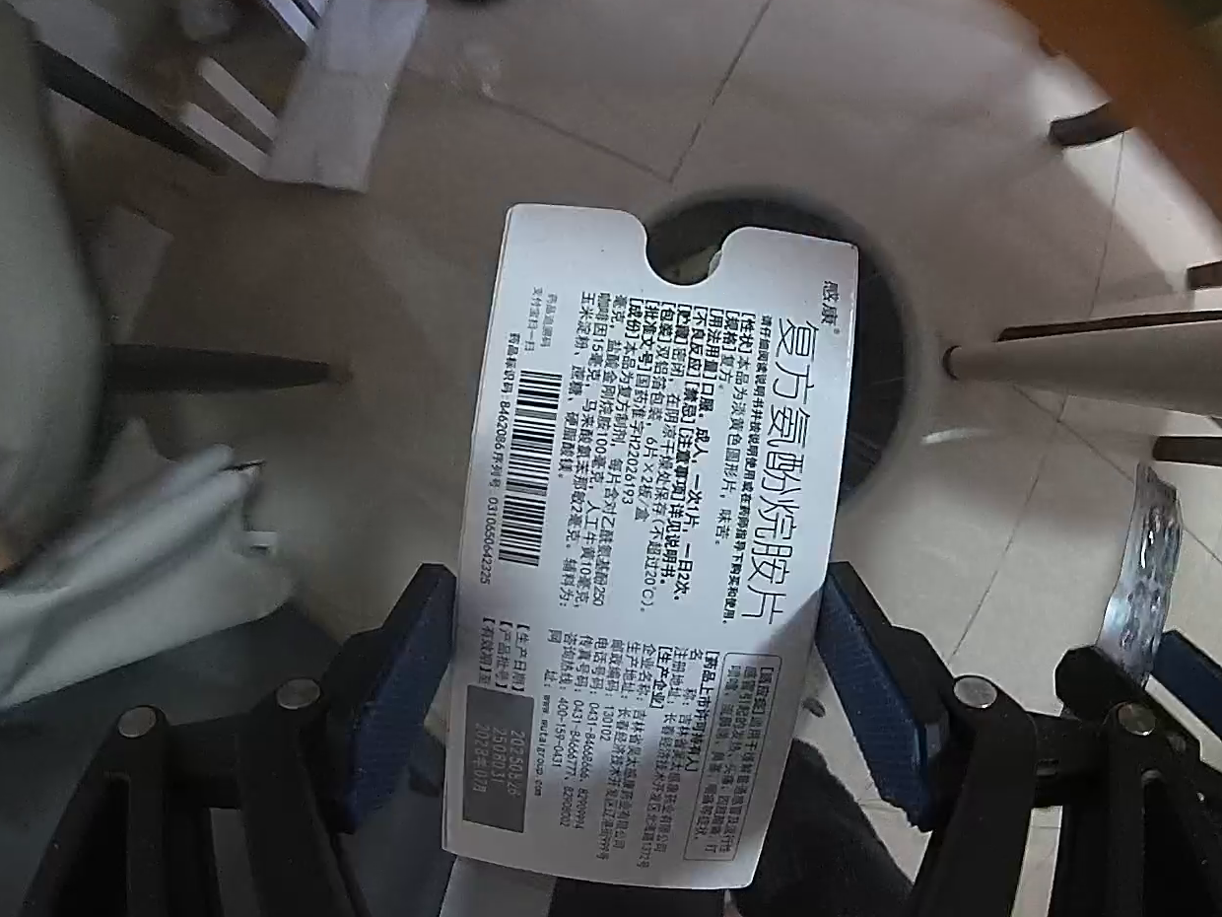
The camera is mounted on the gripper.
Which way, right or left, should the round dark bin at x=876, y=373 be pushed, as seen from the camera, to bring it to the middle of the picture?
Answer:
left
If an object sitting exactly at the photo's centre swapped places with the round dark bin at x=876, y=373, which way would that object move, left or right?
Answer:
right
